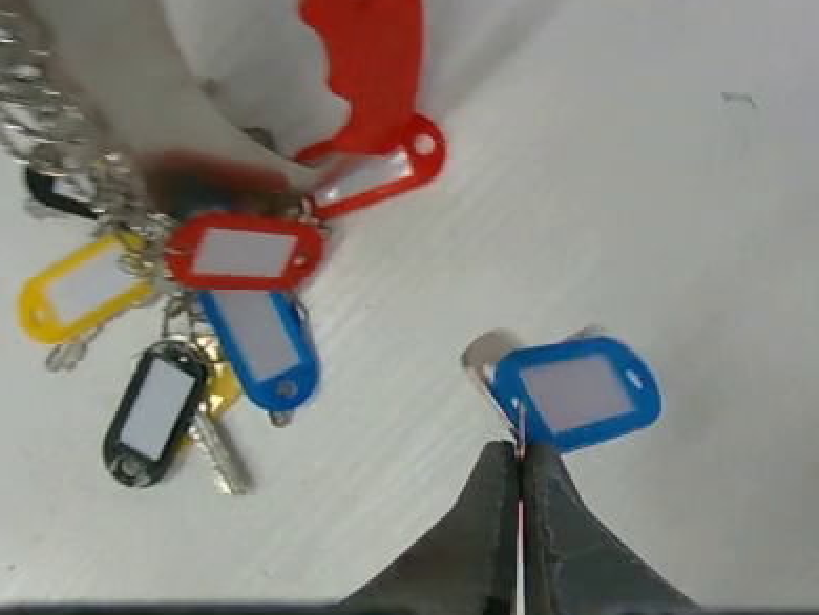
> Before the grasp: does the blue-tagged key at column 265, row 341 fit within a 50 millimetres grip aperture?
Yes.
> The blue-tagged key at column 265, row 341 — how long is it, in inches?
I'd say 1.4 inches.
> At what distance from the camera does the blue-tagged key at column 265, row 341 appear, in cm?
23.7 centimetres from the camera.
